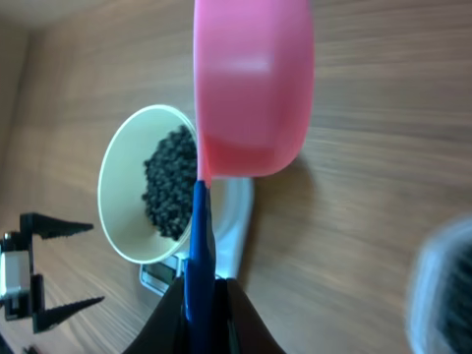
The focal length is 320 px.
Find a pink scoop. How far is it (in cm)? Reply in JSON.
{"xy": [254, 37], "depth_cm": 10.3}
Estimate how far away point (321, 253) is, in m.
0.31
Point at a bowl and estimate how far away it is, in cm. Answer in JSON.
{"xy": [138, 242], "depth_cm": 37.3}
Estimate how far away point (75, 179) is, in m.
0.63
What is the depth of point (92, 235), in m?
0.57
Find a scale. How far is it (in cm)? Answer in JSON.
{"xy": [159, 273], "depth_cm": 42.4}
